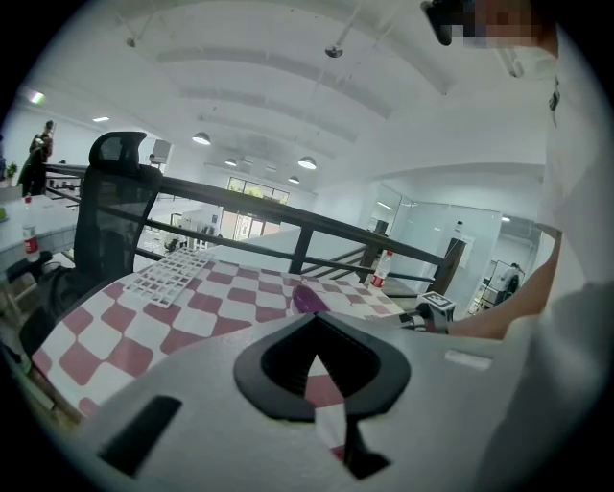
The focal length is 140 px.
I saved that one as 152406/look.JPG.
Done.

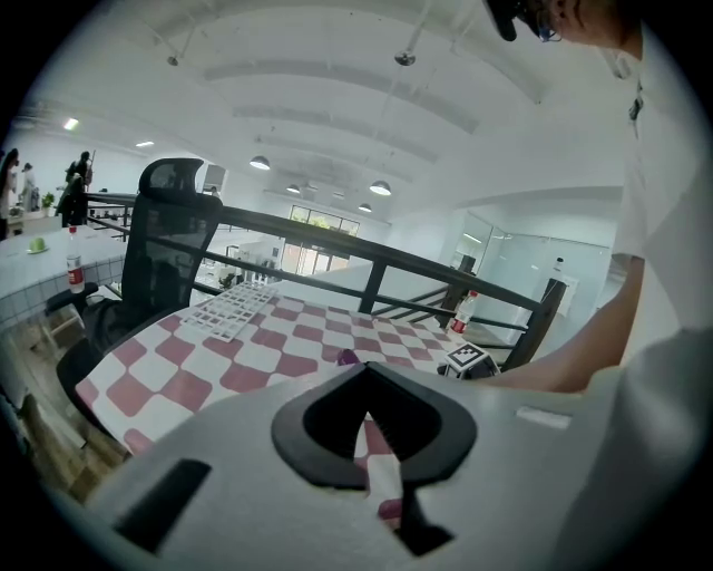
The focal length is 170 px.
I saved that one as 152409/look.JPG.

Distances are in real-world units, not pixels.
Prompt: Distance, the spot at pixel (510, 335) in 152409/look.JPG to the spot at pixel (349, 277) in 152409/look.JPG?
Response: Approximately 3.95m

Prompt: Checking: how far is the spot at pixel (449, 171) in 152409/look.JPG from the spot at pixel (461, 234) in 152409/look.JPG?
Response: Approximately 1.45m

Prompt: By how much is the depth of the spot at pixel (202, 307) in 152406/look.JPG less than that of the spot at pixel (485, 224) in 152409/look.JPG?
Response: 3.21m

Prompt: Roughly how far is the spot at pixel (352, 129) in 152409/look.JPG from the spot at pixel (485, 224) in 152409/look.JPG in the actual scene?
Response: Approximately 3.98m

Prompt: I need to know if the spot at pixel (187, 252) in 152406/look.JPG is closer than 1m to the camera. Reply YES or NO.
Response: YES

